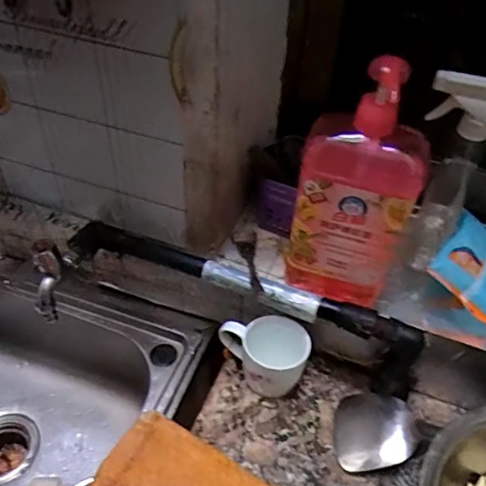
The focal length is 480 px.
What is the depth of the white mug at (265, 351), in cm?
60.5
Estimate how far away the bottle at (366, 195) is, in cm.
50.4
